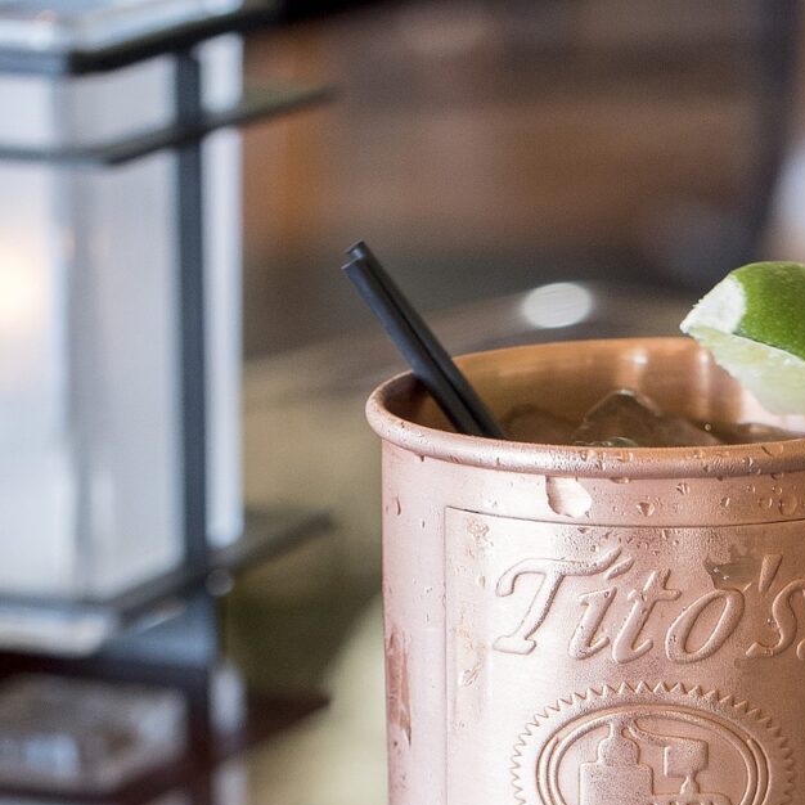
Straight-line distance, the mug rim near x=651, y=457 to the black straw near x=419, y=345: 2.0 in.
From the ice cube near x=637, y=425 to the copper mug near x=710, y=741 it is 2.5 in.
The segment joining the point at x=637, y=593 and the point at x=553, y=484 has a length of 0.8 in.
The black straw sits 19.3 in from the camera.
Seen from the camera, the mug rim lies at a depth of 18.0 in.
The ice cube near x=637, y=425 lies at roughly 20.1 in from the camera.
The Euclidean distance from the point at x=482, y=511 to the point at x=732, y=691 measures 1.7 in.
